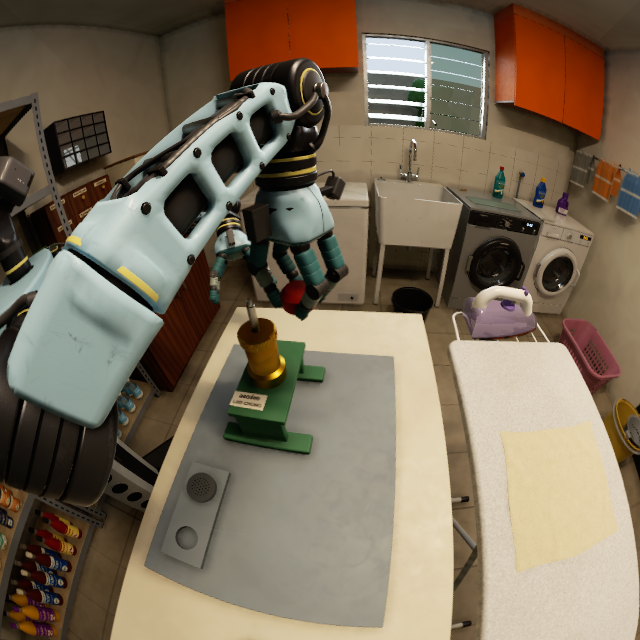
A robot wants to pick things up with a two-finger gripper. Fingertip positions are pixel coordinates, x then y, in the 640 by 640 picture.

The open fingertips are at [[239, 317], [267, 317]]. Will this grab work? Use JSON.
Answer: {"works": true}

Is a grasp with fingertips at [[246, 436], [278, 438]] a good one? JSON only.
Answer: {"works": false, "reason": "slips"}

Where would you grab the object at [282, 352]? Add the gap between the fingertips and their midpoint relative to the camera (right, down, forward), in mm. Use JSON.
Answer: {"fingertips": [[242, 321], [264, 315]], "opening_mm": 33, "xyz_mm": [-95, -2, 390]}

